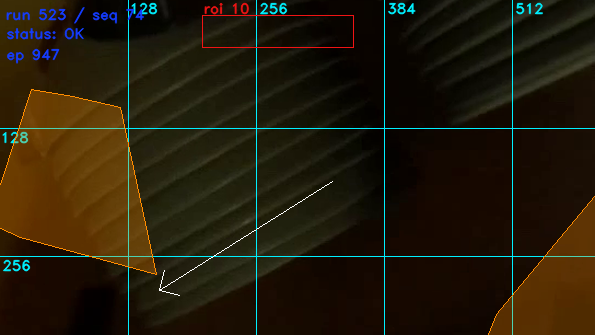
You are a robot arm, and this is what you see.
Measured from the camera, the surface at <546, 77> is 26.2 centimetres away.
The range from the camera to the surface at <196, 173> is 34.4 centimetres.
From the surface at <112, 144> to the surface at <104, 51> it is 4.1 centimetres.
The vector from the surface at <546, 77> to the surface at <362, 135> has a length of 12.4 centimetres.
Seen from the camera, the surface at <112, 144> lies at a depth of 34.8 centimetres.
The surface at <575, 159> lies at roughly 50.6 centimetres from the camera.
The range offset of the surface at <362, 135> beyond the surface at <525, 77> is 10.9 centimetres.
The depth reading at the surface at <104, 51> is 35.0 centimetres.
